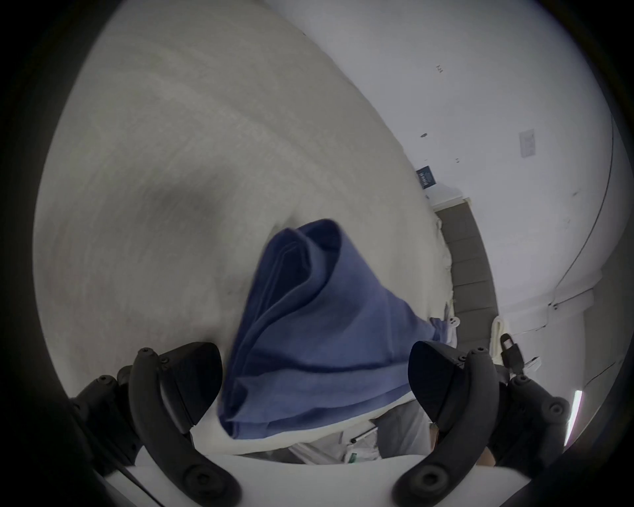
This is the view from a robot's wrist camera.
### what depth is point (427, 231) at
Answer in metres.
0.663 m

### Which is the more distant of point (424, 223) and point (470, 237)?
point (470, 237)

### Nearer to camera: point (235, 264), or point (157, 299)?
point (157, 299)

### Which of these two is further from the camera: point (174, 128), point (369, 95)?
point (369, 95)

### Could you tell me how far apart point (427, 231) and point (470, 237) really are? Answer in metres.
0.600 m

